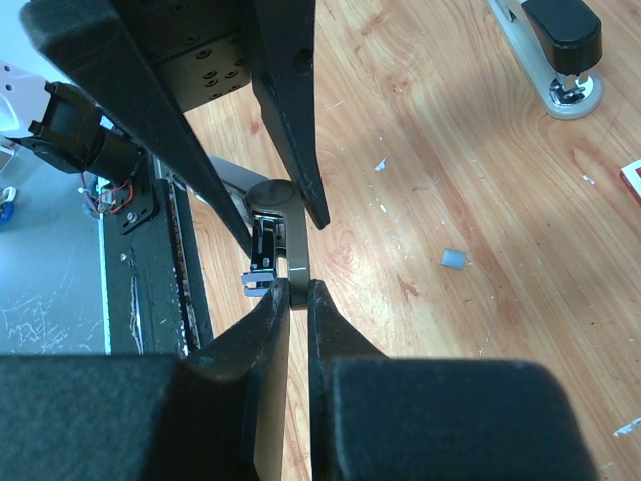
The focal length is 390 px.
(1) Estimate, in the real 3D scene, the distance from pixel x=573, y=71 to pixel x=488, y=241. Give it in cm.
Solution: 12.4 centimetres
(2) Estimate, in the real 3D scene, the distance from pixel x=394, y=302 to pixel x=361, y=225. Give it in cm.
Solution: 7.5 centimetres
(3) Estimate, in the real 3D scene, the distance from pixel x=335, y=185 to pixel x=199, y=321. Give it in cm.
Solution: 20.8 centimetres
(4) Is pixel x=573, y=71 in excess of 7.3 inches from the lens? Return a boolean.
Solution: True
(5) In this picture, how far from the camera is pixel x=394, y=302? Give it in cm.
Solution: 31.7 centimetres
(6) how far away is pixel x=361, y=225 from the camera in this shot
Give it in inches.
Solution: 13.8 inches
